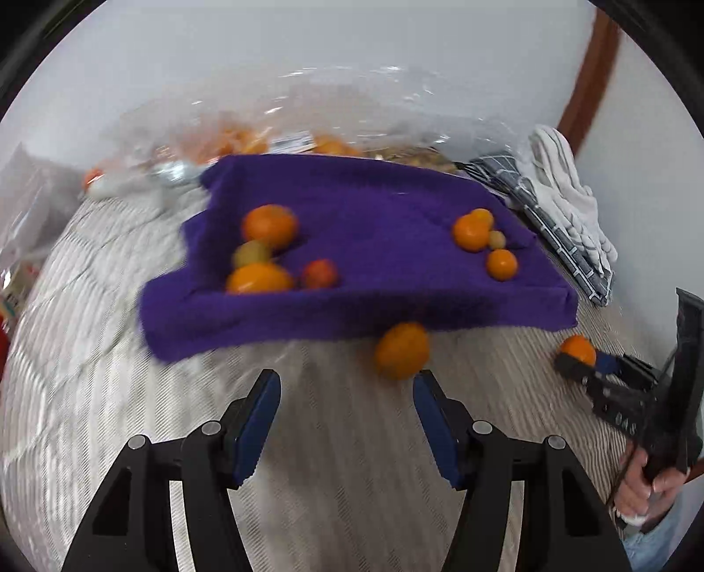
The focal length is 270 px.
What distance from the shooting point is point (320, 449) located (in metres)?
0.130

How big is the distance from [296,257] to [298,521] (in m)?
0.180

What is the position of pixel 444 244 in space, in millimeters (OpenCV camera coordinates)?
(96, -61, 258)

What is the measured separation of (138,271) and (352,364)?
0.623 ft

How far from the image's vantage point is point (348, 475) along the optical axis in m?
0.123

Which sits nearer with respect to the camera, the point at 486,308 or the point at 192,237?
the point at 192,237

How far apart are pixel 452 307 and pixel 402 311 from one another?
0.039 metres

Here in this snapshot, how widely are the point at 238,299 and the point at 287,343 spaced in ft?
0.150

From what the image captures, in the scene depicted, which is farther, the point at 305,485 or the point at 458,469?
the point at 305,485

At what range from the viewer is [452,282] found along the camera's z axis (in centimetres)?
22.5

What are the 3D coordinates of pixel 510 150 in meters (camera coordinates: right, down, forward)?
(0.295, -0.282, 0.373)

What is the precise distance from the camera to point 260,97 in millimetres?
292

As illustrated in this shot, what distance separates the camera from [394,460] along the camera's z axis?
0.132 m

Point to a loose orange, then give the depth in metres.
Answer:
(403, 350), 0.150 metres

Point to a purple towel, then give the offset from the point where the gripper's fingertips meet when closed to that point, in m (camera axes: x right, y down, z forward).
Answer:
(374, 229), offset (0.024, -0.106, 0.120)

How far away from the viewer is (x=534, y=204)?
31.9cm

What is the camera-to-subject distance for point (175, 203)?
0.777 feet

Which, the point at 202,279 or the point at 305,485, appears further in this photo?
the point at 202,279

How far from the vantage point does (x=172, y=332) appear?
0.127m
